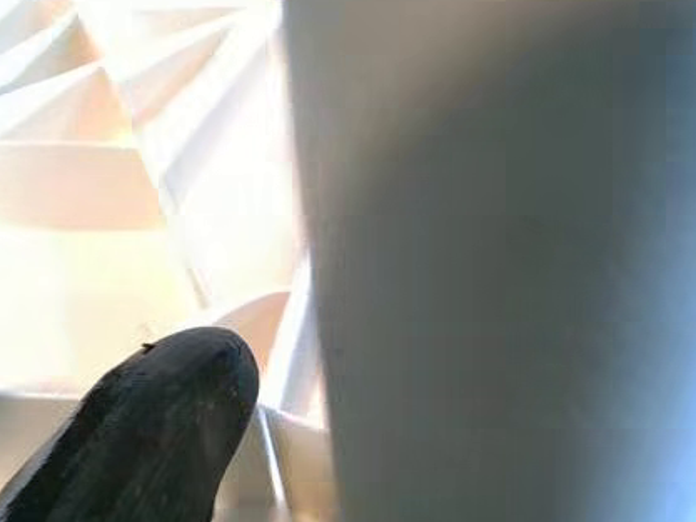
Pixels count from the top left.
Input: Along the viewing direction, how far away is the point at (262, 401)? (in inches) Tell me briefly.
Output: The camera is separated from the point at (262, 401) by 4.5 in.
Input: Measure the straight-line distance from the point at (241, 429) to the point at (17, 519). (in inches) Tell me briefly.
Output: Going straight from the point at (241, 429) to the point at (17, 519) covers 1.4 in.
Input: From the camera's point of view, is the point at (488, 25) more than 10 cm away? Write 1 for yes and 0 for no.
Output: 0
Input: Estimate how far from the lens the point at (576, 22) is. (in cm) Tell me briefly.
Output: The point at (576, 22) sits 6.3 cm from the camera.
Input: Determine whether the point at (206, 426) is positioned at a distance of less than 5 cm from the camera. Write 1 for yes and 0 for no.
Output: 0
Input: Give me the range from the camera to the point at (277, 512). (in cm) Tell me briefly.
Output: The camera is separated from the point at (277, 512) by 11.4 cm.
